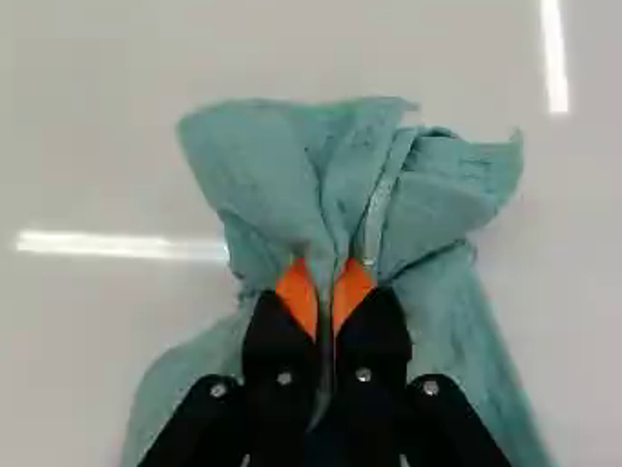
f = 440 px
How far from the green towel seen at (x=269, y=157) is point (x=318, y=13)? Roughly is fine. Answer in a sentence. That's roughly 11 cm.
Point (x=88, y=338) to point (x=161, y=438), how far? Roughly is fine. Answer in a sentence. It's about 12 cm.
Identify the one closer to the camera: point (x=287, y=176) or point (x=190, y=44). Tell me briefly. Point (x=287, y=176), I think.
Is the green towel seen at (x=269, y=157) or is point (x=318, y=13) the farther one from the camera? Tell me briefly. Farther: point (x=318, y=13)
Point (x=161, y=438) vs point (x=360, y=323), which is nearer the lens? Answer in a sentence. Point (x=161, y=438) is closer to the camera.
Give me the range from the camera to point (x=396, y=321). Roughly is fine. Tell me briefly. Estimated at 14 cm.
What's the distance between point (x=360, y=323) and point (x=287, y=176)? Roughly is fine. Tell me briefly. Close to 7 cm.
